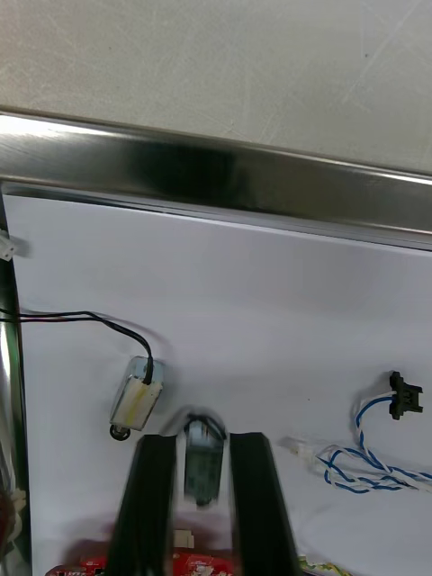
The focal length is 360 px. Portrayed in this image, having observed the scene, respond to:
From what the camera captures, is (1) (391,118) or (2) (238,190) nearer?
(2) (238,190)

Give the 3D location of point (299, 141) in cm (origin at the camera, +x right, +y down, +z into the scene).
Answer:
(2.4, -3.6, 9.3)

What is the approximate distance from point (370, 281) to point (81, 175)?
8.7 cm

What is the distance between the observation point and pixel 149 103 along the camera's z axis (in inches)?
3.41

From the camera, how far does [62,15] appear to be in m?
0.078

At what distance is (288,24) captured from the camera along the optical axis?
0.271 ft

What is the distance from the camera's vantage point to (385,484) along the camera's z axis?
0.149 metres

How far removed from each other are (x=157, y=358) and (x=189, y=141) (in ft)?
0.234

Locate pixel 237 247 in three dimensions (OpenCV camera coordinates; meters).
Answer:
(0.008, -0.009, 0.100)

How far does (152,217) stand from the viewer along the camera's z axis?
0.094 meters

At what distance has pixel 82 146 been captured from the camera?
0.206 feet

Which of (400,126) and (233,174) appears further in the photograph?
(400,126)

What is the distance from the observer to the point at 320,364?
0.393 ft

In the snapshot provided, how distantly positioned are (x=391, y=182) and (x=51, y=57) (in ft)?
0.264

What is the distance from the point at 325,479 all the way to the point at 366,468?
0.69 inches

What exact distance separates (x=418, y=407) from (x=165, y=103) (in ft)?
0.414

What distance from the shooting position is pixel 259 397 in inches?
4.86

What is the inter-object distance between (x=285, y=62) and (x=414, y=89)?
0.035m

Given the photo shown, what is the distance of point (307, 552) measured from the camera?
0.536 ft

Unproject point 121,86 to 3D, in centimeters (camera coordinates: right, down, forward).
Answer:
(-2.1, -4.6, 8.5)

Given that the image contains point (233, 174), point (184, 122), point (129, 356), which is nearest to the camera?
point (233, 174)

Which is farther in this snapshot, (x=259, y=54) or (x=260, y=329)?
(x=260, y=329)

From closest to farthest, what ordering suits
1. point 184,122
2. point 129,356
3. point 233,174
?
1. point 233,174
2. point 184,122
3. point 129,356
